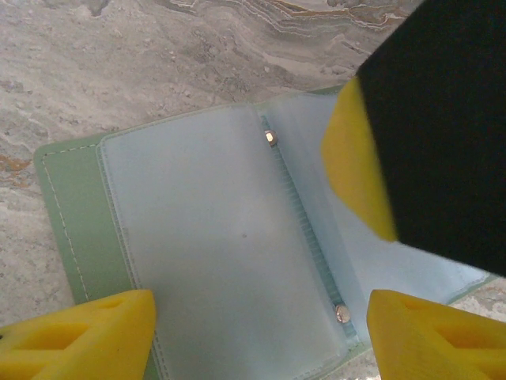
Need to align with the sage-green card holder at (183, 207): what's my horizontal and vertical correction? left 0.028 metres and up 0.018 metres
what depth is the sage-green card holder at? about 0.111 metres
